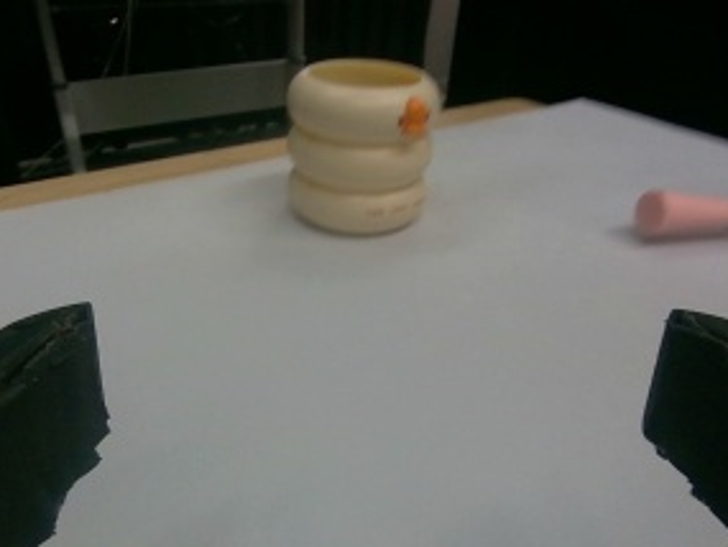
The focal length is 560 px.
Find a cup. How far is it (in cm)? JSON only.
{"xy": [364, 146], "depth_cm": 35.2}
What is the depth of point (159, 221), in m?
0.403
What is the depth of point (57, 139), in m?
1.662
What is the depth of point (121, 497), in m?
0.216
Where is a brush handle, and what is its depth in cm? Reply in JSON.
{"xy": [719, 213], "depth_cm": 38.6}
